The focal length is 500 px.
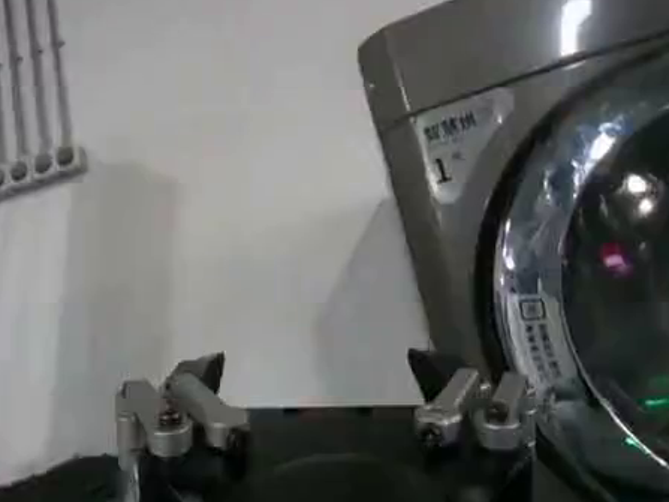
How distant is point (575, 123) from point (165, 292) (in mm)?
1273

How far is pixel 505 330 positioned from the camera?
55.8 cm

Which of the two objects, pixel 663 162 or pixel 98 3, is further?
pixel 98 3

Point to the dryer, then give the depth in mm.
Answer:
(449, 57), 640 mm

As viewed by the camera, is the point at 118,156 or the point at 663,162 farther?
the point at 118,156

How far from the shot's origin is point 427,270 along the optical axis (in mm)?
639

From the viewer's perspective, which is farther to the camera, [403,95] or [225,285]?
[225,285]

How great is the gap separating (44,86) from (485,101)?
5.439 feet

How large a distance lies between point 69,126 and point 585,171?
1.648 m

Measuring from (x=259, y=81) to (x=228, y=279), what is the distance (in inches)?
25.09

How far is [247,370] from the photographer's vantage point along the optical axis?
57.36 inches

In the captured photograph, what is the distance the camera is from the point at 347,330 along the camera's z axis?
142.8cm

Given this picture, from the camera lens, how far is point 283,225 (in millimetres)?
1495

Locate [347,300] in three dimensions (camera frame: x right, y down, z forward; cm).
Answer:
(3.5, 14.2, 143.8)

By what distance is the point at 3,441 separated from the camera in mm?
1548

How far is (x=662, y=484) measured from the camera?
50.1 centimetres

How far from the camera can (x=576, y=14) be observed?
61.8 centimetres

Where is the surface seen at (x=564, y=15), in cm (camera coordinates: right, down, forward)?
(28.0, -28.7, 62.0)
